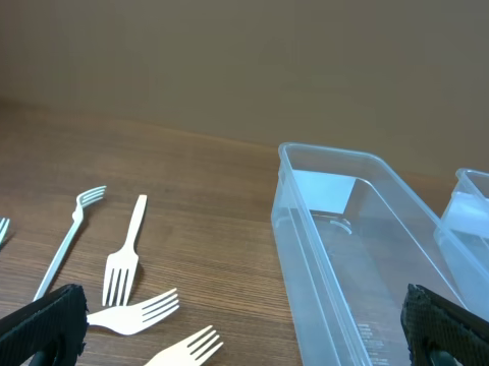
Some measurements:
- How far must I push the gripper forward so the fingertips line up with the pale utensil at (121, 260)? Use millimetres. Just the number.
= 180
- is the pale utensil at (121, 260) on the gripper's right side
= No.
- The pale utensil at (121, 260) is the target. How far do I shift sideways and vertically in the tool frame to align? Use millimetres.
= left: 119, down: 133
